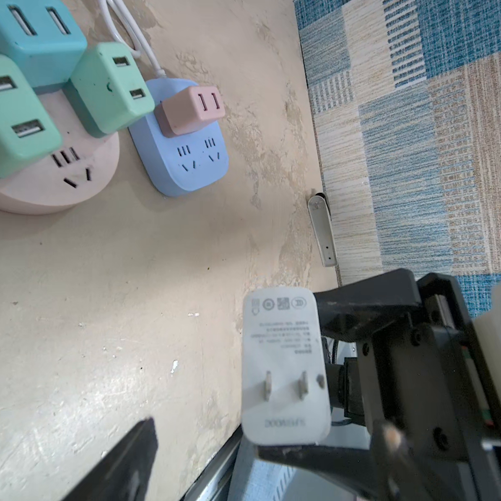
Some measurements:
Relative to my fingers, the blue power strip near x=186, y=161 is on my left.
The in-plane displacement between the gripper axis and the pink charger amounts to 5.4 centimetres to the left and 7.6 centimetres up.
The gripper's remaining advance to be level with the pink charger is 18.4 centimetres.
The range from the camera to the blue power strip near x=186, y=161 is 27.0 centimetres.
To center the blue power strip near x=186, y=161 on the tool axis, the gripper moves 7.1 centimetres to the left and 3.2 centimetres up.
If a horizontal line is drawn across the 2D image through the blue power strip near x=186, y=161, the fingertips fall below it.
